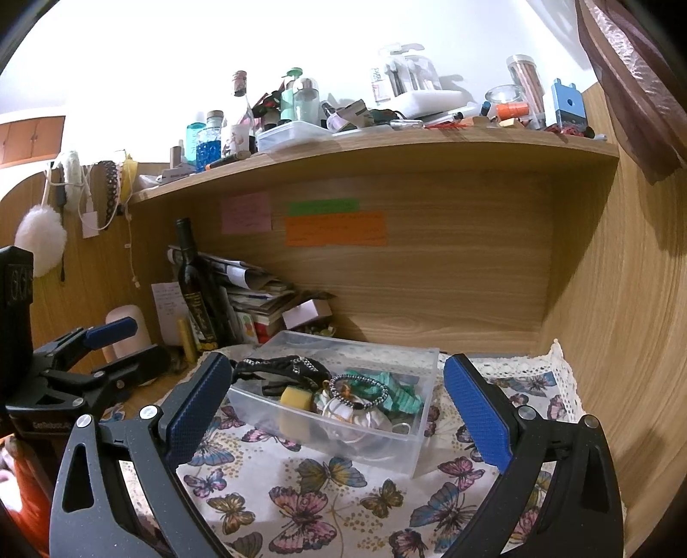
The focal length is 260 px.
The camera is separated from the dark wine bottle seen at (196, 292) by 41 cm.
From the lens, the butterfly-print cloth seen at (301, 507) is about 19 cm away.
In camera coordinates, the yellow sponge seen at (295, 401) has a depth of 27 cm.
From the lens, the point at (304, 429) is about 26 cm away.
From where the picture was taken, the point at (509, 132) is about 17 cm away.
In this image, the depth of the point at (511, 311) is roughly 41 cm.
